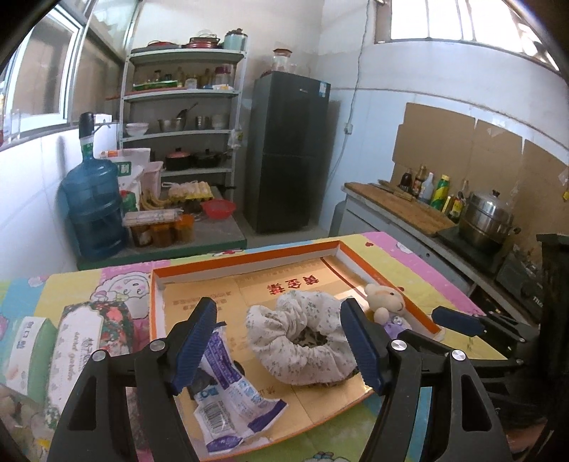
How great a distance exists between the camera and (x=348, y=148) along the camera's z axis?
1.781 m

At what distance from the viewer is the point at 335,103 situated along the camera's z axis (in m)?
1.769

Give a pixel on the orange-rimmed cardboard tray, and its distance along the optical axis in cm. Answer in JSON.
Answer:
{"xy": [245, 263], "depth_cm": 30.5}

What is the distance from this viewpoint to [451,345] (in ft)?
0.700

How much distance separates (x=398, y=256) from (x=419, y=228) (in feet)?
1.597

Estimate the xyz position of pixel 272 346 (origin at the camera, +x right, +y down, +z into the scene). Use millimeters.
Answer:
(-6, 81, 159)

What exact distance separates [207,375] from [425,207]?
50.40 inches

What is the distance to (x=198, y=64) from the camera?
1.426 meters

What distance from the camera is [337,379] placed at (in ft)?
0.535

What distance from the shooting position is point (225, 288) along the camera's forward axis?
0.281 metres

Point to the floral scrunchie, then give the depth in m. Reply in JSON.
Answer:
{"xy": [302, 338], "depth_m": 0.191}

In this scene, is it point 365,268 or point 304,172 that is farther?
point 304,172

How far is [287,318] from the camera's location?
0.598 ft

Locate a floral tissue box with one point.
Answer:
[89,341]

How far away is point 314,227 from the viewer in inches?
93.18

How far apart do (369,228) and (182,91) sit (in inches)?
66.14

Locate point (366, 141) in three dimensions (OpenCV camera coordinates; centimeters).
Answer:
(70.8, -84.6, 158.2)

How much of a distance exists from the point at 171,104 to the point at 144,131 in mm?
407

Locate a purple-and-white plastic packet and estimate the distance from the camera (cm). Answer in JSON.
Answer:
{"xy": [228, 395], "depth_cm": 13.7}

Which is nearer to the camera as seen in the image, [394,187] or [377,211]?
[377,211]

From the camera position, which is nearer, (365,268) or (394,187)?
(365,268)
